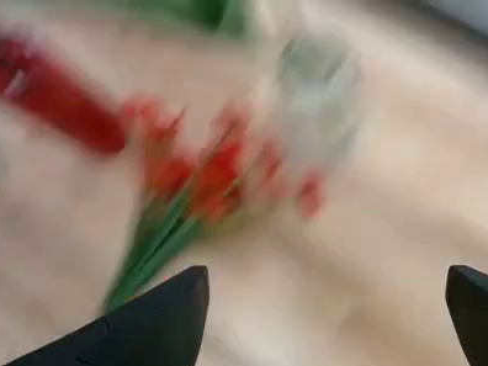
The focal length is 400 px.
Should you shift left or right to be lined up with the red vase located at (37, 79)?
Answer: left
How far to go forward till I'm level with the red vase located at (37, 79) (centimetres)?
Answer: 18.1 centimetres
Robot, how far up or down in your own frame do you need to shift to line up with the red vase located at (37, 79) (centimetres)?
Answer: up 4.9 centimetres
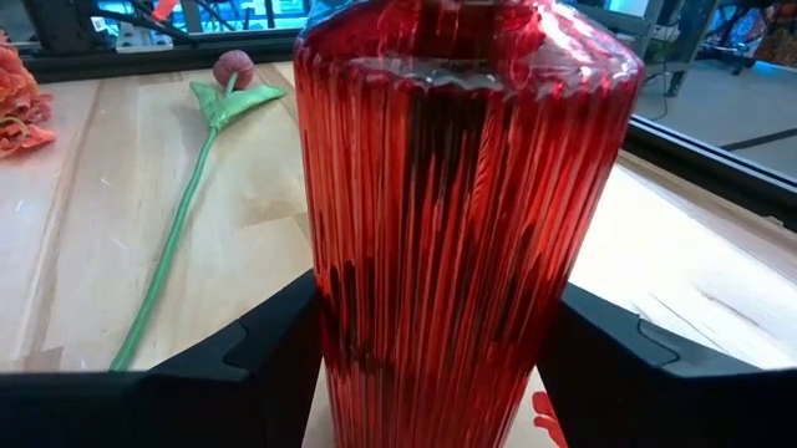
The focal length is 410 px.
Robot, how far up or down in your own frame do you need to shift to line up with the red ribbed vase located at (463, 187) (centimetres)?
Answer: up 4.0 centimetres
